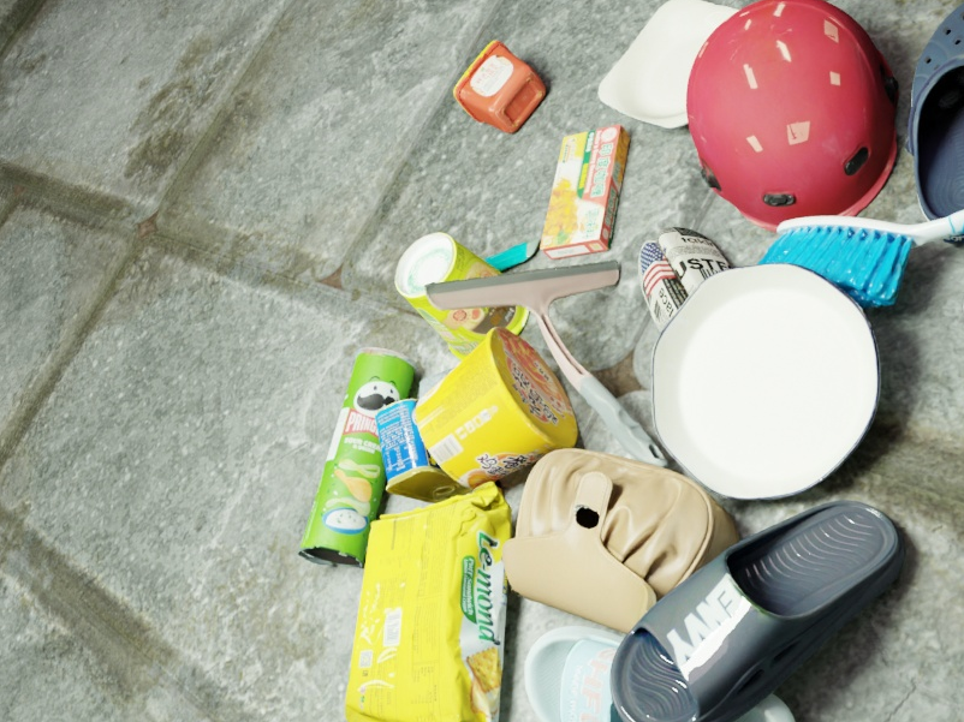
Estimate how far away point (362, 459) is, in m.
1.16
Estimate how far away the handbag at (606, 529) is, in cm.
96.2
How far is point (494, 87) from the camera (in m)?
1.32
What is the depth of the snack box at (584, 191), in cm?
123.6
